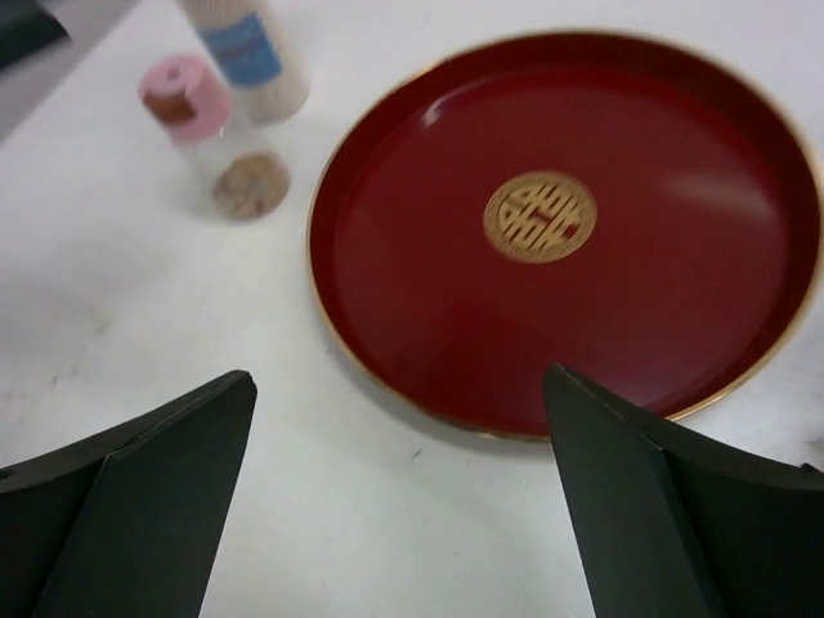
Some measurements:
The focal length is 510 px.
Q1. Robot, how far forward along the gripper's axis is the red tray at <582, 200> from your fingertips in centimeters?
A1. ~18.6 cm

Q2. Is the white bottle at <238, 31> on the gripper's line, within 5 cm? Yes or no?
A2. no

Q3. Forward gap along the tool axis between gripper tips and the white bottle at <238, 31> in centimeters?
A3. ~31.0 cm

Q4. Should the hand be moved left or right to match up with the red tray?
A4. right

